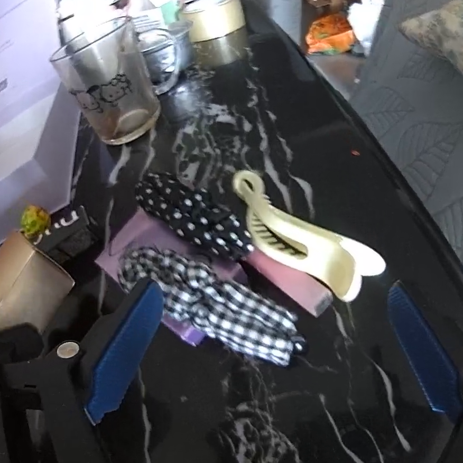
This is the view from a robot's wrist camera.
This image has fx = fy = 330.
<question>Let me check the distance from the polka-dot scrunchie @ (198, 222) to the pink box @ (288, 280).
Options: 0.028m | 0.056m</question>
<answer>0.056m</answer>
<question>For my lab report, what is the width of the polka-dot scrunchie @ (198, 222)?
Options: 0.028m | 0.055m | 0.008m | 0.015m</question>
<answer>0.028m</answer>
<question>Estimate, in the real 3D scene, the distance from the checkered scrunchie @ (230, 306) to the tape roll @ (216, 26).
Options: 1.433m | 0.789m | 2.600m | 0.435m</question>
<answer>0.435m</answer>
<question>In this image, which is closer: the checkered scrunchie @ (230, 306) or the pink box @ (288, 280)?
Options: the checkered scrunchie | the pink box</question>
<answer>the checkered scrunchie</answer>
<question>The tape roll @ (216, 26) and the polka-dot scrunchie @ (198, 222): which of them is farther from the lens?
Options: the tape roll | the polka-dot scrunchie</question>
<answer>the tape roll</answer>
